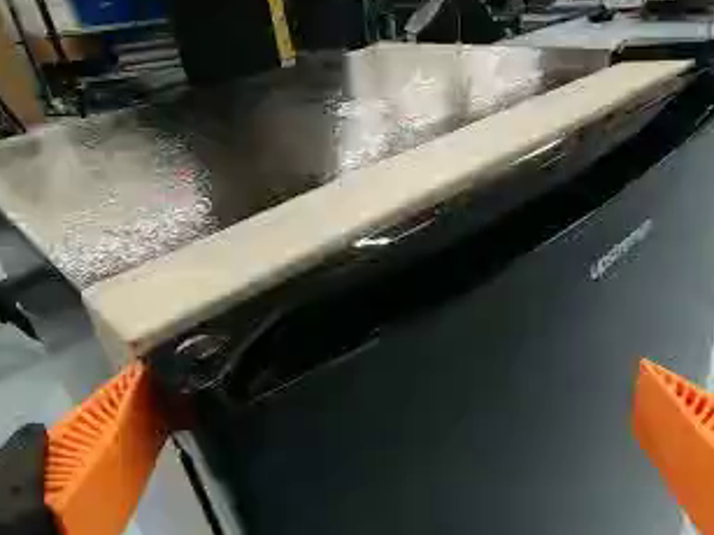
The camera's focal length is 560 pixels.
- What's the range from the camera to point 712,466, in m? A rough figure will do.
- Approx. 0.13 m.
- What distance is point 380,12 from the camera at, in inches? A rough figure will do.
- Approx. 214 in.
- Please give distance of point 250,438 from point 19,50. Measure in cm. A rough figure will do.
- Approx. 537 cm.
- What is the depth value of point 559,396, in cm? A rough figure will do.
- Approx. 29 cm.
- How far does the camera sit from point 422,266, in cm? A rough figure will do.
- Approx. 21 cm.
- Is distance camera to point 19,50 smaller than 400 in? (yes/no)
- Yes.
